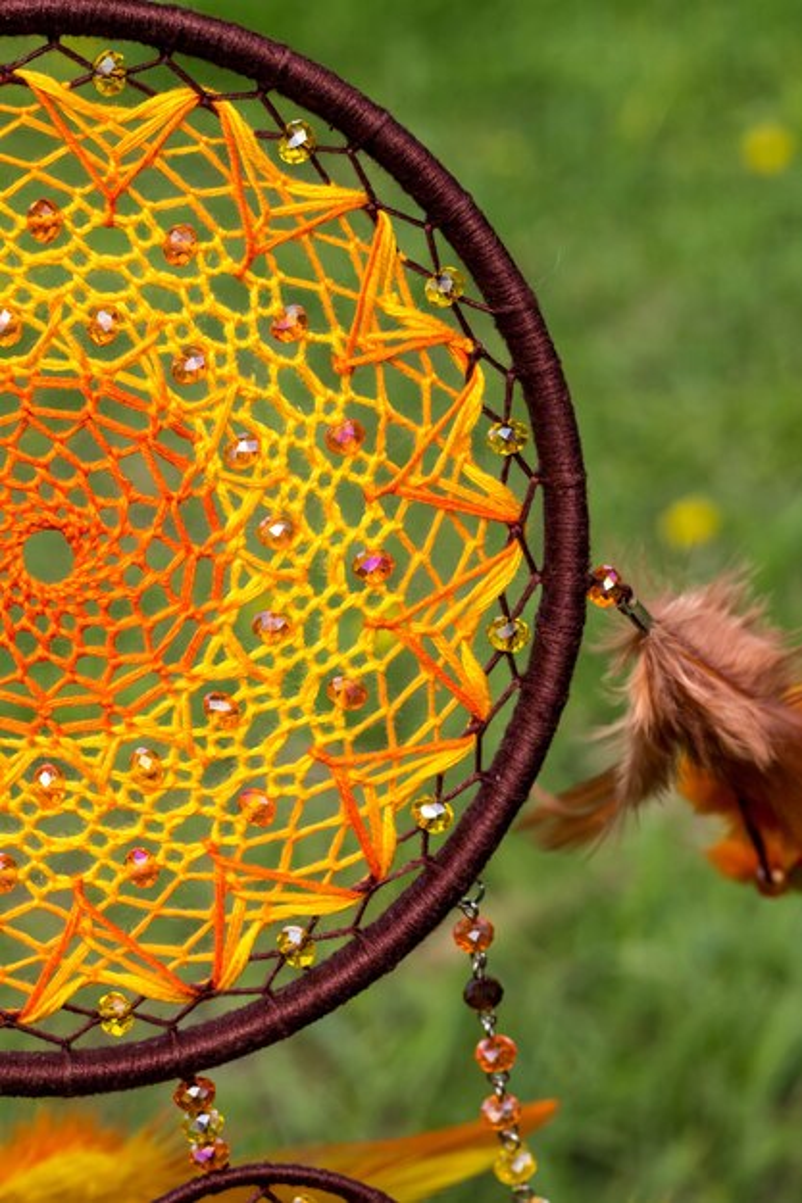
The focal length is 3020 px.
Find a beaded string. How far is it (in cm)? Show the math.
Pixel: (493, 1052)
Opposite edges: (477, 883), (520, 1202)
Size in the image = sqrt((520 - 477)^2 + (1202 - 883)^2) = 322 px
True size ≈ 5.3 cm
Distance from the camera = focal length * true size / size in the image = 3020 * 5.3 / 322 = 49.7 cm
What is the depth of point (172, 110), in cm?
46.6
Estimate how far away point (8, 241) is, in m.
0.467
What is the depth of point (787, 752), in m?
0.512
